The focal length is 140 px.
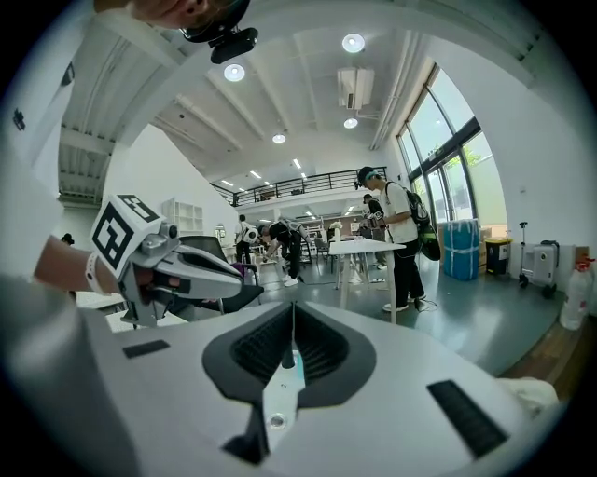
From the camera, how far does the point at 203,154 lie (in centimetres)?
620.1

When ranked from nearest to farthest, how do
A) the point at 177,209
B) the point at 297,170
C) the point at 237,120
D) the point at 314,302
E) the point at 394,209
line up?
the point at 394,209 → the point at 314,302 → the point at 177,209 → the point at 237,120 → the point at 297,170

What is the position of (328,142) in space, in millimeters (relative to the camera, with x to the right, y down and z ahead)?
(1399, -4195, 5614)

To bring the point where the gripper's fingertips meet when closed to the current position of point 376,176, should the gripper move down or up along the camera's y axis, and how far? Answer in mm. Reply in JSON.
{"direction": "up", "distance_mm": 660}

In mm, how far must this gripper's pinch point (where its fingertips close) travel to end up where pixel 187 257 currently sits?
172

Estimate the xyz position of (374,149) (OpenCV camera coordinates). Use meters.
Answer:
(3.440, -3.837, 5.299)

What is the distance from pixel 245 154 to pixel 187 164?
13.619 ft

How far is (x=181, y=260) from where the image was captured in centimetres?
14.3

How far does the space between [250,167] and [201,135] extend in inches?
111.62

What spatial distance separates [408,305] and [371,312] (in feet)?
1.481

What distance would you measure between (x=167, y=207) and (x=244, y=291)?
2.758 m

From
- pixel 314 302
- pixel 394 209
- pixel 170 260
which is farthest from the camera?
pixel 314 302

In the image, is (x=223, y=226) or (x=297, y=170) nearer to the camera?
(x=223, y=226)

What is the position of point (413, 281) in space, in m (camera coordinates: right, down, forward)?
(1.322, 0.537, 1.298)

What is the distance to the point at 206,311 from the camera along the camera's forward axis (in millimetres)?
1551

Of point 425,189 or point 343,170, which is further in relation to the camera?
point 343,170

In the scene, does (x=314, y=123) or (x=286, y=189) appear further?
(x=286, y=189)

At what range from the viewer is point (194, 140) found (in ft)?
16.517

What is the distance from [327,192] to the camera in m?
5.665

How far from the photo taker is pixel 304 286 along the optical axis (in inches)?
92.91

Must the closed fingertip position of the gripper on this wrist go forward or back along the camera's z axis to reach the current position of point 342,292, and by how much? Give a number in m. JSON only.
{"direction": "forward", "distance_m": 0.971}

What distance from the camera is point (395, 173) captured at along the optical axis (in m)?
4.601

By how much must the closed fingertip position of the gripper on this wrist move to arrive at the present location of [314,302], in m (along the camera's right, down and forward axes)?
(0.232, 0.839, 1.642)

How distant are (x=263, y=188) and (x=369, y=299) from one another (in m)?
6.849

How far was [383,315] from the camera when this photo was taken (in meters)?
1.197

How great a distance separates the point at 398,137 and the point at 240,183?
8030 mm

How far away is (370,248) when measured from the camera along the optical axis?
1011 mm
